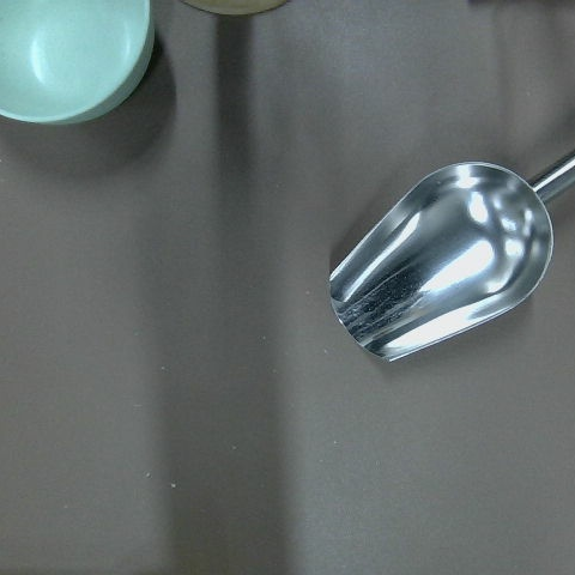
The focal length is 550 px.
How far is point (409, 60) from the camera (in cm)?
38.0
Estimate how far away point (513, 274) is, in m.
0.35
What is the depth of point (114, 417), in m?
0.39
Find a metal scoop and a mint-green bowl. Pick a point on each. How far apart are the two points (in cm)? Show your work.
Metal scoop: pixel (446, 259), depth ≈ 35.4 cm
Mint-green bowl: pixel (43, 53), depth ≈ 38.2 cm
Offset in the image plane ≈ 30.8 cm
Depth offset = 38.2 - 35.4 = 2.8 cm
Total distance = √(offset in the image plane² + depth offset²) = √(30.8² + 2.8²) = 30.9 cm
